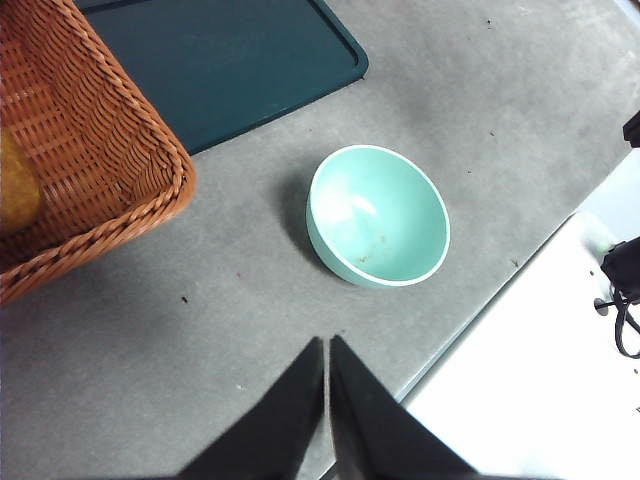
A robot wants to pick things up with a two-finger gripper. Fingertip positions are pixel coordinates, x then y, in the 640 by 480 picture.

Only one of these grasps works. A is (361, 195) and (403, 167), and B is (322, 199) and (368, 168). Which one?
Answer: A

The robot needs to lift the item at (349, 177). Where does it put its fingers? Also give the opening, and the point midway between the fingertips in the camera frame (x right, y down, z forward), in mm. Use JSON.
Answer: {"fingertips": [[300, 167], [323, 203]], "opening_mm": 38, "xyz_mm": [-13, -46, 379]}

